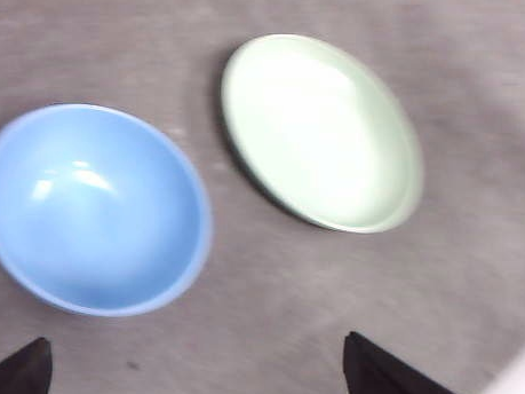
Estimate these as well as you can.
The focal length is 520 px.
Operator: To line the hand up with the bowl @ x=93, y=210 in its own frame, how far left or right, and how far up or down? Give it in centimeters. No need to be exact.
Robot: 7 cm left; 4 cm down
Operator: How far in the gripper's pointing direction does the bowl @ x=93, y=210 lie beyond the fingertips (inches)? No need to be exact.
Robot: around 9 in
